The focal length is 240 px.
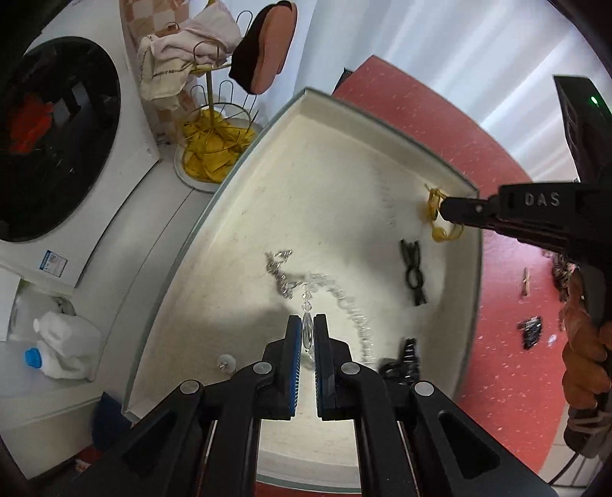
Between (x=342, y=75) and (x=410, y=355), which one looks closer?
(x=410, y=355)

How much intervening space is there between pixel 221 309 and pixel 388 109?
30.5 centimetres

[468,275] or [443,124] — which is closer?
[468,275]

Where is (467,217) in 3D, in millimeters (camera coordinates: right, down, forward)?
(114, -32, 140)

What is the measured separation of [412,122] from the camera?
0.848 ft

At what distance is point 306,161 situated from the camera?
7.45 inches

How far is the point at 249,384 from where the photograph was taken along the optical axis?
0.063 meters

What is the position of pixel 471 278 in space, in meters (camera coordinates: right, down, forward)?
(0.142, 0.015, 0.172)

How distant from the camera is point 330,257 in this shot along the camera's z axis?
0.168 meters

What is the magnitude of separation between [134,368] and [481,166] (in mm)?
462

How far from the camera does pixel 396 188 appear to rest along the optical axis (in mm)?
204

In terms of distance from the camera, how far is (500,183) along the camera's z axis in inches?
11.11

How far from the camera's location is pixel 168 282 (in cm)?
11.2

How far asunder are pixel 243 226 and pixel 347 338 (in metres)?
0.106

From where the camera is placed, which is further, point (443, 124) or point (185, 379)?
point (443, 124)

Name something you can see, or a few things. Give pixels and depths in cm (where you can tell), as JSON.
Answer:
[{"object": "white bottle", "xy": [61, 352]}, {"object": "crystal bead necklace", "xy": [302, 283]}, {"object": "gold rack", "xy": [210, 89], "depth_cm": 50.6}, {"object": "shallow cream tray", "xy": [306, 172], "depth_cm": 18.6}, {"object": "washing machine", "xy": [57, 134]}, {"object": "black bow clip", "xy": [413, 273], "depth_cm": 18.0}]

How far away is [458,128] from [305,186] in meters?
0.331

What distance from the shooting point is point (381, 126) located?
19.0 centimetres
